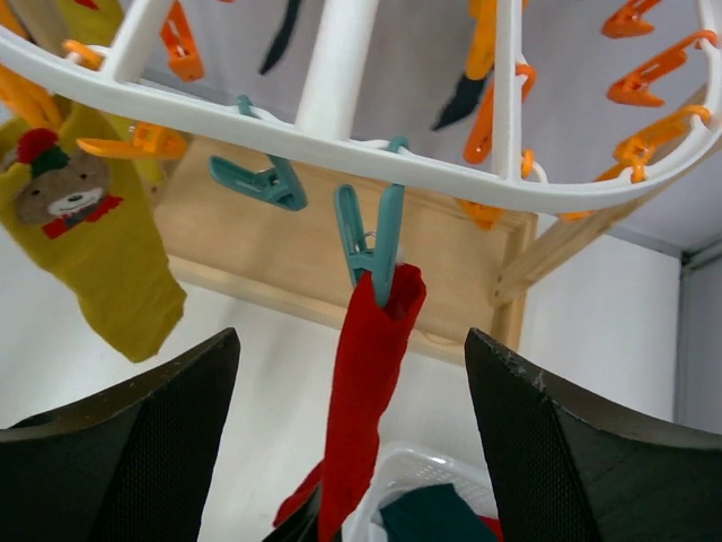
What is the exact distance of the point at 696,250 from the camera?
27.77 inches

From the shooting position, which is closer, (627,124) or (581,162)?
(627,124)

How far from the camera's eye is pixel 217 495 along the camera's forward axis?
514 millimetres

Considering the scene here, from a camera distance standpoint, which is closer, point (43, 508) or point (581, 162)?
point (43, 508)

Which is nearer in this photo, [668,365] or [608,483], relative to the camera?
[608,483]

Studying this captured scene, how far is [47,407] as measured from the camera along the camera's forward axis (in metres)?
0.530

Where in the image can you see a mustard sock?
[90,250]

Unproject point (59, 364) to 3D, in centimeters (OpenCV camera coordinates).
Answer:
(-37.9, 11.2, 54.9)

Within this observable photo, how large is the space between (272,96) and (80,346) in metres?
0.464

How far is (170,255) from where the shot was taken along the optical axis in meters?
0.564

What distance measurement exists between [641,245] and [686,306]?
4.55 inches

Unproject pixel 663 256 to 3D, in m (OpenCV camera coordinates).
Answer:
(0.482, -0.028, 0.696)

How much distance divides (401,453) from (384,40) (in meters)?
0.492

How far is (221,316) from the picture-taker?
1.941 ft

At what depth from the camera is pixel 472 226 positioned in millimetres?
675

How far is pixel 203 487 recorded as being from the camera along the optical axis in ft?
0.372

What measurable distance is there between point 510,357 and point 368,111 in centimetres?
62.7

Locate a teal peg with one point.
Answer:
(387,243)

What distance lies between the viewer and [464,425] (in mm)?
570
